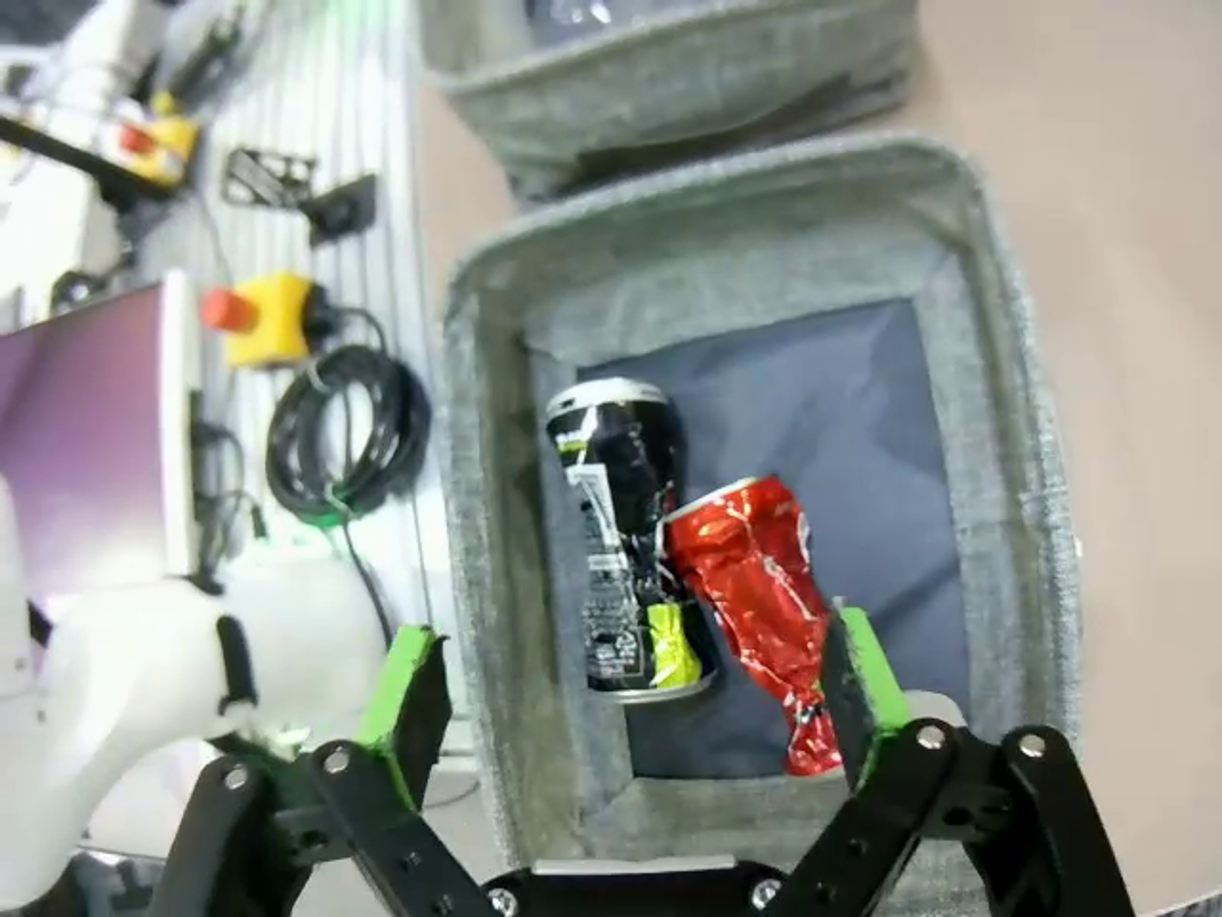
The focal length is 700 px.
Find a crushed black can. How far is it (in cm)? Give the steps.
Position in the image: (613, 428)
Edge pixels: (605, 379), (657, 699)
Span in pixels = sqrt((657 - 605)^2 + (699 - 379)^2) = 324 px
Real span ≈ 12.9 cm
Depth = focal length * real span / span in pixels = 700 * 12.9 / 324 = 27.9 cm
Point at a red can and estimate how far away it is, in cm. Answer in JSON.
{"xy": [736, 543], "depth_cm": 25.6}
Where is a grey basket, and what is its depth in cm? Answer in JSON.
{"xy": [722, 75], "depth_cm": 24.9}
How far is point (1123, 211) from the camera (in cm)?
25.0
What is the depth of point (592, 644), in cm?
27.6
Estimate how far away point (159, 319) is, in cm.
59.2
